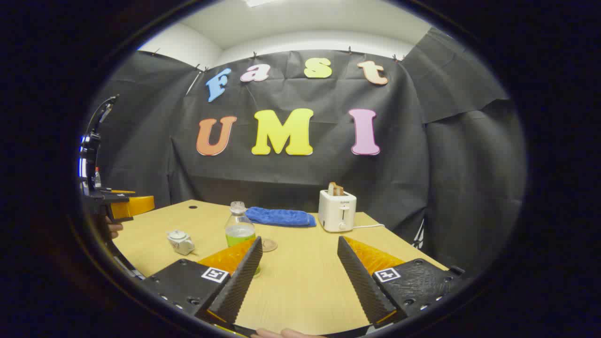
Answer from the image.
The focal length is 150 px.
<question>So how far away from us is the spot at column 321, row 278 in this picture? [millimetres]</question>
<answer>Depth: 279 mm.</answer>
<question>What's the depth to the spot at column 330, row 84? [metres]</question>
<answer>Roughly 0.814 m.</answer>
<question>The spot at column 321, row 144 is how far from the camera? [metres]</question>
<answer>0.794 m, roughly.</answer>
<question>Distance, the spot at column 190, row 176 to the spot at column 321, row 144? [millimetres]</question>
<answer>The distance is about 948 mm.</answer>
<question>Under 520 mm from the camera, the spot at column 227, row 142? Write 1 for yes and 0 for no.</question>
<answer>0</answer>
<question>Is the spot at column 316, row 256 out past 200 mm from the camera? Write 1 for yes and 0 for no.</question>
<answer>1</answer>
